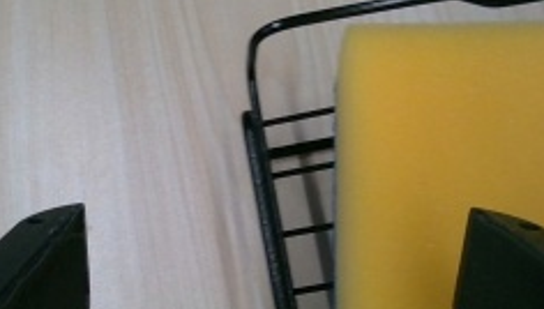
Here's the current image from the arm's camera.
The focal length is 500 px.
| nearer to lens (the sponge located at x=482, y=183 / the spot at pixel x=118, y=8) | sponge located at x=482, y=183 |
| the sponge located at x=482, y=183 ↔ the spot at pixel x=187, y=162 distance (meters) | 0.107 |
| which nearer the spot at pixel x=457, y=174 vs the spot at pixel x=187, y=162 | spot at pixel x=457, y=174 |
